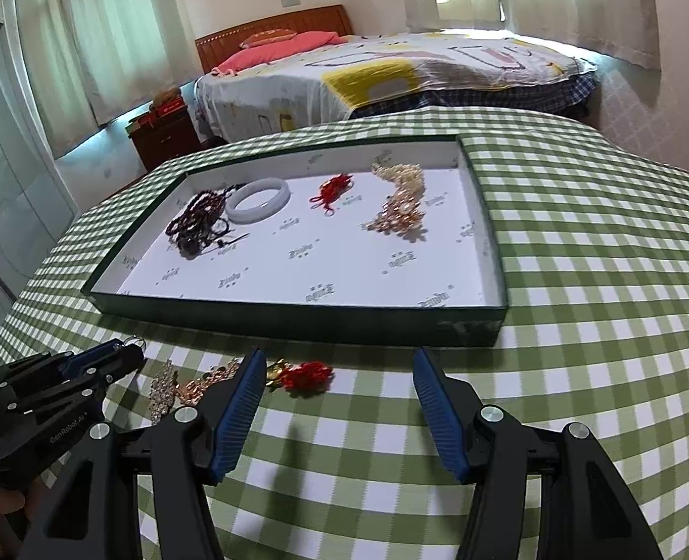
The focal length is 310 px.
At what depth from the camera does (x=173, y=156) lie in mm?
1840

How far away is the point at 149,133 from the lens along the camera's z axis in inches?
64.65

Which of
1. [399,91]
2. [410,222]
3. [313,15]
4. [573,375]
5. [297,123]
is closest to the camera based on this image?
[573,375]

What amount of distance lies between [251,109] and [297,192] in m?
0.814

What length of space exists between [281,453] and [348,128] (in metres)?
0.469

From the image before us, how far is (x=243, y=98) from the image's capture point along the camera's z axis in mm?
915

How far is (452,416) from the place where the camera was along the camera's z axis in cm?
7.8

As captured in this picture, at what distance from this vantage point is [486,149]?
304mm

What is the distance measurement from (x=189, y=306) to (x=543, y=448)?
0.188 metres

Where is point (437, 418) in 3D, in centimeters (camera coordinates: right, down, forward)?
(2.9, 4.3, 8.8)

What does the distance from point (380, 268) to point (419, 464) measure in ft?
0.417

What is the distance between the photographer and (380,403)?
0.476 ft

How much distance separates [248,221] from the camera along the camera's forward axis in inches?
11.10

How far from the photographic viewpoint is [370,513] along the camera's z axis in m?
0.107

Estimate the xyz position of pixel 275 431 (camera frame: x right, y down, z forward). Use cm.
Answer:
(-3.5, 7.7, 14.3)

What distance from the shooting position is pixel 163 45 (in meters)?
1.513

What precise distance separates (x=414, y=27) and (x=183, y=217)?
2212 millimetres

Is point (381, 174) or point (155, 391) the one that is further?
point (381, 174)

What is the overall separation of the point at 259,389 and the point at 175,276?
0.191m

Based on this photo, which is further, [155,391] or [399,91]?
[399,91]

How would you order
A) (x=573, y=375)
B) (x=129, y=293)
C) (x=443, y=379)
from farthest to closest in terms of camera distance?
(x=129, y=293)
(x=573, y=375)
(x=443, y=379)

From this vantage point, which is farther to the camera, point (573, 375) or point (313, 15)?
point (313, 15)

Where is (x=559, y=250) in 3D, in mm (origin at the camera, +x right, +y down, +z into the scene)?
(157, -21, 188)
